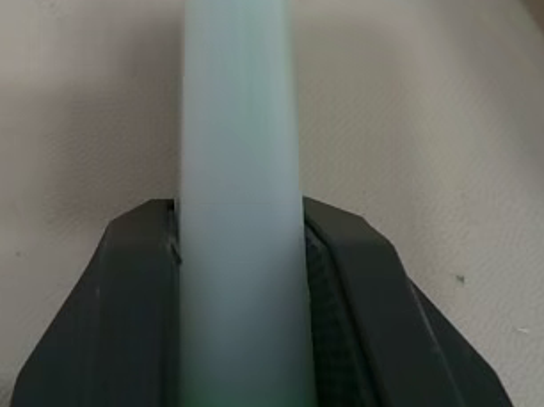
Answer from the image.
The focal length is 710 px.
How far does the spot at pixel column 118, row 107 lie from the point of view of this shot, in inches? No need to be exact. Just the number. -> 5
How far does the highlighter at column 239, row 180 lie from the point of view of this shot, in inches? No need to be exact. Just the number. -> 3
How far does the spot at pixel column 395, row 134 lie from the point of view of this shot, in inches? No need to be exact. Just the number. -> 5
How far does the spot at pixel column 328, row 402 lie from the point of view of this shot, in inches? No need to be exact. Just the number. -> 3
